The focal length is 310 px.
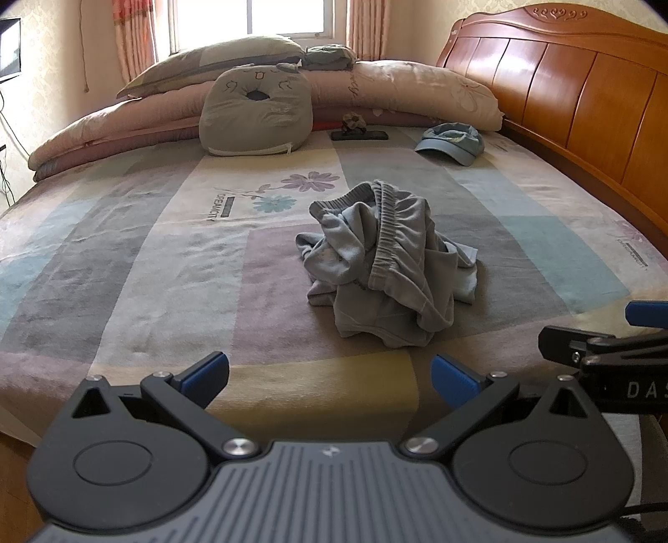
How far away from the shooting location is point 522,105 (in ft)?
2.901

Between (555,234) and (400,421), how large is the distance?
445mm

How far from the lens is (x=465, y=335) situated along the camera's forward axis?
0.974 feet

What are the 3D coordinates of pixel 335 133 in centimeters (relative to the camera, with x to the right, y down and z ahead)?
(1.0, -41.9, 81.8)

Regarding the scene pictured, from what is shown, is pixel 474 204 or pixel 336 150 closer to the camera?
pixel 474 204

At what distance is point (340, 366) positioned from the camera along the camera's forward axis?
10.83 inches

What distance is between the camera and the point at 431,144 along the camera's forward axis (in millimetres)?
700

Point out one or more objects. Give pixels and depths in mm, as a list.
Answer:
- grey cushion [257,113]: 694 mm
- wooden headboard [564,84]: 659 mm
- bed [125,259]: 389 mm
- blue cap [453,142]: 698 mm
- rolled quilt [397,92]: 849 mm
- crumpled grey garment [384,267]: 258 mm

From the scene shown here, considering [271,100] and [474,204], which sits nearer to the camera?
[474,204]

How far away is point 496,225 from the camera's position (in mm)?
463

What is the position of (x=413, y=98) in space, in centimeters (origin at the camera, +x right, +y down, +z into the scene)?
(26.6, -59.2, 86.3)

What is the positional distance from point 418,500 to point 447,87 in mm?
1159

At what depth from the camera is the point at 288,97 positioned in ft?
2.344

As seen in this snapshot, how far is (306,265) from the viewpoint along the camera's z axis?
0.975ft

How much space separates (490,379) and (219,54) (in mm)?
1134

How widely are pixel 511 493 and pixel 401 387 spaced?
229 mm

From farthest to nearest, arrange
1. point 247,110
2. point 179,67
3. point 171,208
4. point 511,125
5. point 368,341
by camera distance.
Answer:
point 511,125 → point 179,67 → point 247,110 → point 171,208 → point 368,341

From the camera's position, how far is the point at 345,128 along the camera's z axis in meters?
0.800
